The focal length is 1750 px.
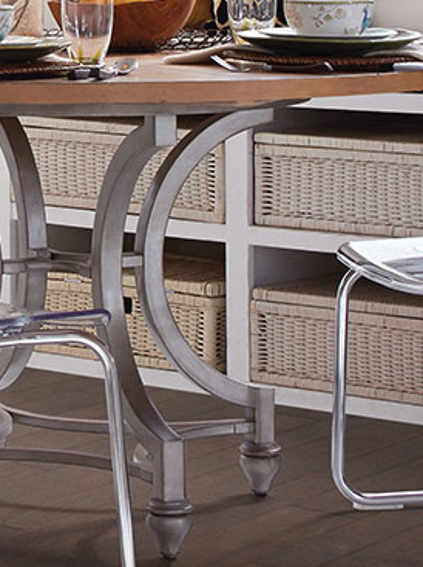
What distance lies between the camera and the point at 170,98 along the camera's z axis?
2.24 meters

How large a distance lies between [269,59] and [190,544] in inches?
30.7

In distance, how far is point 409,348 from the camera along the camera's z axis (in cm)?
348

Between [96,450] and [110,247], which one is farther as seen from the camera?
[96,450]

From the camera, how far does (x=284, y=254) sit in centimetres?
376

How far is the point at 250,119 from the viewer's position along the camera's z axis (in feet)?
8.98

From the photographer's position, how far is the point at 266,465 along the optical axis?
2.95 meters

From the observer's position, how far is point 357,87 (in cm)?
232

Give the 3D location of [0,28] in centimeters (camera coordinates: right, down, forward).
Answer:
(-29, -35, 241)

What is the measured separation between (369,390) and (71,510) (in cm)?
87

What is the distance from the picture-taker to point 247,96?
7.41ft

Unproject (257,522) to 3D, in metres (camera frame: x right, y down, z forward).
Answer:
(0.07, 0.38, 2.83)

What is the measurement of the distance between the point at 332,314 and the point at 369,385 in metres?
0.16

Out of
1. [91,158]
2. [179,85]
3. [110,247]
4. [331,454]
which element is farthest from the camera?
[91,158]

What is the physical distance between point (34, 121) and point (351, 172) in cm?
87

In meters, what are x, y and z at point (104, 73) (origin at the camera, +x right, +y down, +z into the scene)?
(-0.14, -0.28, 2.31)

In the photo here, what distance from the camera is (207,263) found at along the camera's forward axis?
4.01m

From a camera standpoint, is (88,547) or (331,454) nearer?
(88,547)

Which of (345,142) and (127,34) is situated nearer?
(127,34)

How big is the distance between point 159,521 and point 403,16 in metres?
1.93

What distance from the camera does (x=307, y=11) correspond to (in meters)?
2.46

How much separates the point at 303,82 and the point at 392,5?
1977 mm

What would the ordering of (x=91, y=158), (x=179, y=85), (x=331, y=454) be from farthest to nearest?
(x=91, y=158) → (x=331, y=454) → (x=179, y=85)
